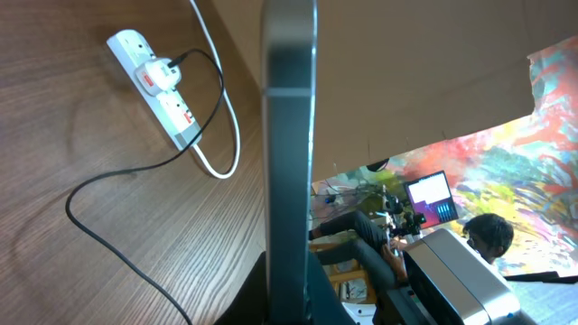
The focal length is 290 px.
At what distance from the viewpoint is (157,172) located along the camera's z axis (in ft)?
1.489

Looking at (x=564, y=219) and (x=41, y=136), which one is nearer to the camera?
(x=41, y=136)

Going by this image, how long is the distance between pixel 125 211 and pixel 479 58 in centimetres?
82.5

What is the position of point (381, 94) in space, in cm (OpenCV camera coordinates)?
(25.1, -18.8, 79.7)

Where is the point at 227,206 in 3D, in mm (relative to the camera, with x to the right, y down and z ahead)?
(-124, 85, 580)

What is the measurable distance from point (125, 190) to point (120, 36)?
230 millimetres

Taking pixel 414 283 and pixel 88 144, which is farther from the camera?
pixel 88 144

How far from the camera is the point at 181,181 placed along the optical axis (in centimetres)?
49.3

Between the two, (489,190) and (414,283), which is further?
(489,190)

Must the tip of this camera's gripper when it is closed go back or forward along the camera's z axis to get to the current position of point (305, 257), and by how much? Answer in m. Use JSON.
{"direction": "back", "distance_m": 0.035}

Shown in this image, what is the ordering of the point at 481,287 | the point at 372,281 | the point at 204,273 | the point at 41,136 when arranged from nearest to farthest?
the point at 481,287, the point at 41,136, the point at 204,273, the point at 372,281

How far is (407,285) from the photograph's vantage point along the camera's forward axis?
0.182 metres

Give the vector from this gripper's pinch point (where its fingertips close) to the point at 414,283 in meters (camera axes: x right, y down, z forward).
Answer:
(0.067, 0.029, 0.057)

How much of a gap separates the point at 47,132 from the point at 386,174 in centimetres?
239.4

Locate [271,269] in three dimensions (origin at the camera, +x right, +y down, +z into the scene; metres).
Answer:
(-0.004, 0.022, 0.061)

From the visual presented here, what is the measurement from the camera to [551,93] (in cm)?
205.8

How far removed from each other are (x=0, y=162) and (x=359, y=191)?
93.94 inches

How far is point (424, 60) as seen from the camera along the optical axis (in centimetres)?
73.5

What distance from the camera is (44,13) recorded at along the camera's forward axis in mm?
369

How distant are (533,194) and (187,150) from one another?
2.861m

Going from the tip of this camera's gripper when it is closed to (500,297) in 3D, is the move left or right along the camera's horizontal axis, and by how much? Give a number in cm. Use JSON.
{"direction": "right", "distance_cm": 7.9}

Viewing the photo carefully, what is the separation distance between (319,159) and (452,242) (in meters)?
0.815

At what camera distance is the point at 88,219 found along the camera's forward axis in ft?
1.133

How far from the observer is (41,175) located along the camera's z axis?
1.033 ft

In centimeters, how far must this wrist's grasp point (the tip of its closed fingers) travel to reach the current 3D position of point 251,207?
56.9

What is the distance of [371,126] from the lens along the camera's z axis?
849 millimetres

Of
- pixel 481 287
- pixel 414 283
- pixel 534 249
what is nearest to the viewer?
pixel 481 287
